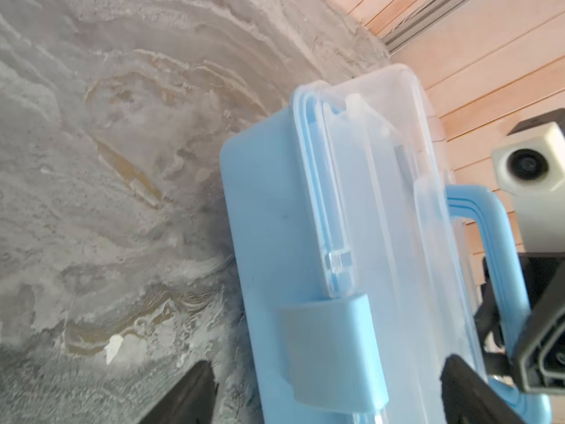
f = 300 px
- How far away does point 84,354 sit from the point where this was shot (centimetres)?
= 16.8
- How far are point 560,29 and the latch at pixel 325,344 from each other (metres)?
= 0.727
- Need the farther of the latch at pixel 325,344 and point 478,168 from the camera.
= point 478,168
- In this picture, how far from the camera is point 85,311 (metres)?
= 0.172
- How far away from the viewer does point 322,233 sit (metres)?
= 0.141
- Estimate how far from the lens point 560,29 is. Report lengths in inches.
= 19.1
